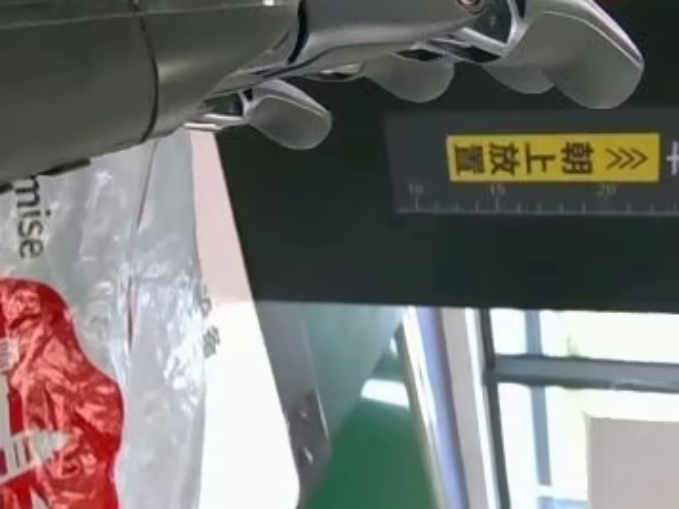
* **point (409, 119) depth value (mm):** 287
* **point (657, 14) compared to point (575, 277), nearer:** point (657, 14)
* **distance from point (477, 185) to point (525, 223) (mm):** 22
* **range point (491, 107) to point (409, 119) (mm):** 30
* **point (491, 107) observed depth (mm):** 273
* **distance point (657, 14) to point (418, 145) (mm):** 90
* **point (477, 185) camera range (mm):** 288
